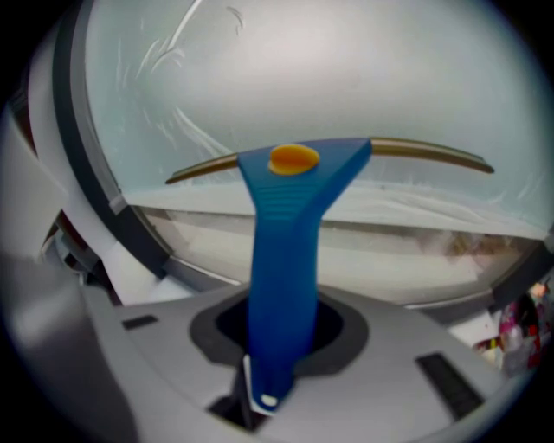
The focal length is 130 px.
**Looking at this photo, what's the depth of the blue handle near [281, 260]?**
5.9 cm

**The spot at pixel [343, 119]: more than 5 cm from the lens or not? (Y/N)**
Y

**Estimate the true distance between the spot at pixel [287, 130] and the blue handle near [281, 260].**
9.2 cm

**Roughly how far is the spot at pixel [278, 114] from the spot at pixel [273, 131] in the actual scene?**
1.4 cm

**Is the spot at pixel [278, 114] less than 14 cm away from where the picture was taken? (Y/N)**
Y

